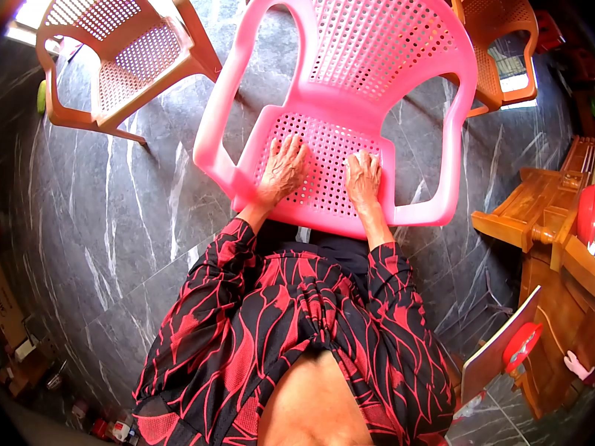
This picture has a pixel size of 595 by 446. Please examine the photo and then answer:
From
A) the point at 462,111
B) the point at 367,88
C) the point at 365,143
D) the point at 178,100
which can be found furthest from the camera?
the point at 178,100

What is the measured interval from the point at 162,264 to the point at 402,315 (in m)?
0.97

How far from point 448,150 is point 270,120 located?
391 millimetres

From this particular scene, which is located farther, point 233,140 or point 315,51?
point 233,140

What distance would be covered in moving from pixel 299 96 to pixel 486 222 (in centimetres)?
104.3

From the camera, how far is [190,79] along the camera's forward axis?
744 millimetres

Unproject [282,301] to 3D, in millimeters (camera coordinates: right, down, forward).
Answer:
(-21, 105, 296)

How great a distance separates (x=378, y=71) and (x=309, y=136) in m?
0.23

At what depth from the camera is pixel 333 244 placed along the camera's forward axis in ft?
1.79

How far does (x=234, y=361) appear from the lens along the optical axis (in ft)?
0.64

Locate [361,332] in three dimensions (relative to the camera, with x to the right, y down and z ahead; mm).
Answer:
(85, 145, 270)

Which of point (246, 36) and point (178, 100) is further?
point (178, 100)

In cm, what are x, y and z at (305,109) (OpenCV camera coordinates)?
(2.1, -27.6, 51.1)

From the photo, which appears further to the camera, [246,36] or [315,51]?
[315,51]

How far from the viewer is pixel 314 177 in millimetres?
524

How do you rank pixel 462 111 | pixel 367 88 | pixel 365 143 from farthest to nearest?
pixel 365 143
pixel 367 88
pixel 462 111

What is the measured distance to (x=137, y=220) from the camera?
84.2 cm

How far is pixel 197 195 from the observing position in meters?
0.84

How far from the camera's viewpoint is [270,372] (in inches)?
7.14

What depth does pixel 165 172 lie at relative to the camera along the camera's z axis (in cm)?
81.6

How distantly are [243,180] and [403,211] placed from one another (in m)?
0.36

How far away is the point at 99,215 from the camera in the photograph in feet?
2.73

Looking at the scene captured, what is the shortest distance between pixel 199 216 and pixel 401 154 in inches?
34.80
